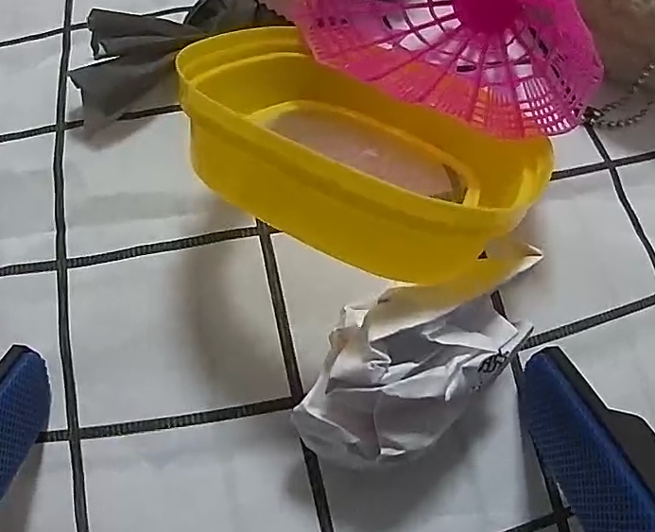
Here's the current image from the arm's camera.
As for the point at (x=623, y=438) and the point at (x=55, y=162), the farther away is the point at (x=55, y=162).
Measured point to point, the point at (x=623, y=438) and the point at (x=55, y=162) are 14 centimeters apart.
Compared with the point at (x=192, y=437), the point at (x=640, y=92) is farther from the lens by 4 centimeters.
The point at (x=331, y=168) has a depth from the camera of 8 centimeters.
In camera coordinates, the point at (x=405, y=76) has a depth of 12 centimeters.
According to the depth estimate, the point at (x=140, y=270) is 12 centimeters from the camera.
